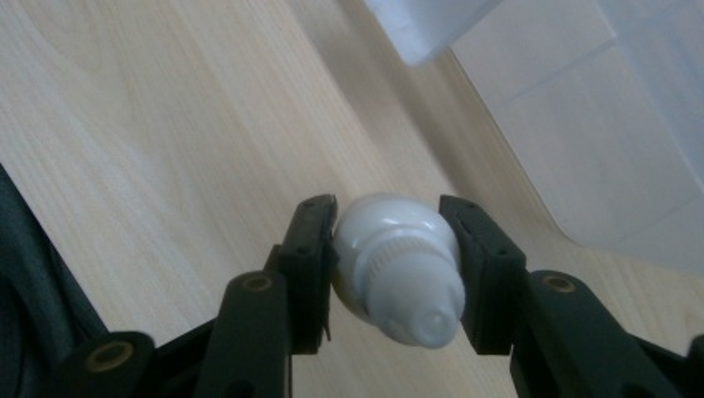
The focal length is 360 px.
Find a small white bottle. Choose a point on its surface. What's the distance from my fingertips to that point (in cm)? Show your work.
Where the fingertips would meet: at (379, 219), depth ~ 11.2 cm
Small white bottle: at (397, 274), depth ~ 7.0 cm
Ahead = object depth - fingertip depth = 7.0 - 11.2 = -4.2 cm
Right of the fingertips ~ 0.0 cm
Down from the fingertips ~ 0.8 cm
Distance = sqrt(ahead**2 + right**2 + down**2) = sqrt((-4.2)**2 + 0.0**2 + 0.8**2) = 4.3 cm
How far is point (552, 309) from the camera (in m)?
0.06
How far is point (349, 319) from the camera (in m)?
0.18
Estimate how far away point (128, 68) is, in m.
0.17
